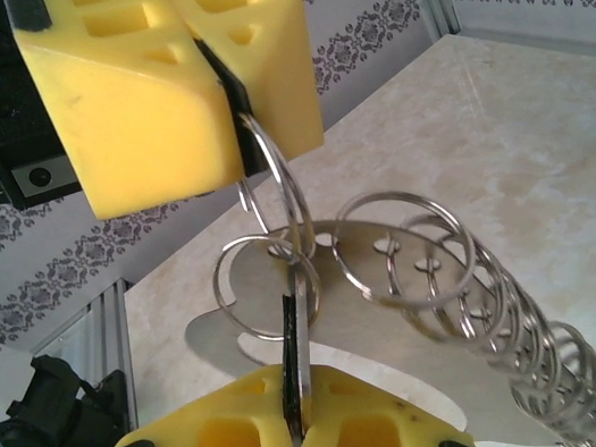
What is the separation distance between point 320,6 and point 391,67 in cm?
17.5

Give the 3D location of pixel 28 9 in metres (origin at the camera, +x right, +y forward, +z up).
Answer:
(-0.046, 0.075, 0.036)

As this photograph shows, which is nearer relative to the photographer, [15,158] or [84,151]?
[84,151]

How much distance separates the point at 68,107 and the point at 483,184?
0.49 m

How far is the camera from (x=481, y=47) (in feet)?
2.22

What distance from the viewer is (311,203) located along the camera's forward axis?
0.64 m

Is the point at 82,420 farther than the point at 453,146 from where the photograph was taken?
No

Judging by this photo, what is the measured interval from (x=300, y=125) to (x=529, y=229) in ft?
1.35

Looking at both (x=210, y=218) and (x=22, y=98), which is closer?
(x=22, y=98)

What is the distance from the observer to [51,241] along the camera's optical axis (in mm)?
710

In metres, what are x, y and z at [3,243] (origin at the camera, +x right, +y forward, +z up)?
(-0.456, 0.684, -0.031)

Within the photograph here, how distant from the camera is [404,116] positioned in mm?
663

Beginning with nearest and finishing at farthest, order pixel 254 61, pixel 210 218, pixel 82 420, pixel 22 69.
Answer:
pixel 254 61
pixel 22 69
pixel 82 420
pixel 210 218

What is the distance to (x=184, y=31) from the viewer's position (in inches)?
2.80

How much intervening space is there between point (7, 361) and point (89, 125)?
454 mm

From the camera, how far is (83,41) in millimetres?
68

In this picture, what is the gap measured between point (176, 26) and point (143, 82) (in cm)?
1.4

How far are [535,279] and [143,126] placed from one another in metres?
0.40

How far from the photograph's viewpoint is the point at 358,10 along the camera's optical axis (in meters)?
0.73

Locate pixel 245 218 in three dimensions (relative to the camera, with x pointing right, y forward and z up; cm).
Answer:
(-8.2, 70.4, 0.8)

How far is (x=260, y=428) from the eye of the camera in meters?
0.07

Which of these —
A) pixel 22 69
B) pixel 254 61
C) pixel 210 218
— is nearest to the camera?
pixel 254 61

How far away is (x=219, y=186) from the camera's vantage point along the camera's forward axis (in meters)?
0.07
